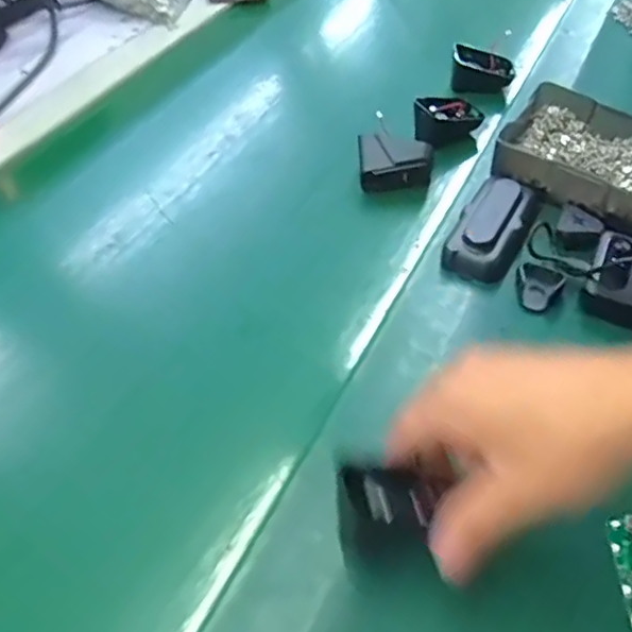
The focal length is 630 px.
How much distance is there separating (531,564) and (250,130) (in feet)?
1.560

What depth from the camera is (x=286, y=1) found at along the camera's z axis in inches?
34.71

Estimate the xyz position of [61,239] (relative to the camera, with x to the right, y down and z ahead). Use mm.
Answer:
(-272, -86, 726)

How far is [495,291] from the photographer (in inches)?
18.77

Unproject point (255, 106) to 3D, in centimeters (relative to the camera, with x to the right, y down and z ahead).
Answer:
(-6.2, -22.0, 66.1)

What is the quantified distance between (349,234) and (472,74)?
0.798ft

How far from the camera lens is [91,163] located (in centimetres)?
73.6

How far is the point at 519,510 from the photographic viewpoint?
27.7cm

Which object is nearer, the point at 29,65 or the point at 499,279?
the point at 499,279

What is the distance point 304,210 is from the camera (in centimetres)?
54.4

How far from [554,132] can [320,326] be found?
28.7 centimetres

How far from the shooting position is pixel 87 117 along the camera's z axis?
0.729m

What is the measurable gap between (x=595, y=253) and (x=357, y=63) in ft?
1.609

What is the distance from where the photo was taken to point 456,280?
18.88 inches

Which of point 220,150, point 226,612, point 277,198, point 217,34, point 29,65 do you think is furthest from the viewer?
point 217,34

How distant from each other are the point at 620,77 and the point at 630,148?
0.256 meters

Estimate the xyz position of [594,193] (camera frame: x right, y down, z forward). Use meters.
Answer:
(0.229, -0.100, 0.489)

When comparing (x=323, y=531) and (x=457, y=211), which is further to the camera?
(x=457, y=211)

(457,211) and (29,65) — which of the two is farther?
(29,65)

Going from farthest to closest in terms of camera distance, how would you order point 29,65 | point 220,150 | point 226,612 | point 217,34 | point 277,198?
point 217,34 > point 29,65 > point 220,150 > point 277,198 > point 226,612

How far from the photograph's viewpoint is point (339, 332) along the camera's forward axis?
54.0 centimetres

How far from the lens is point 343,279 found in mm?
537

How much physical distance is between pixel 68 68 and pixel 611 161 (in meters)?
0.585
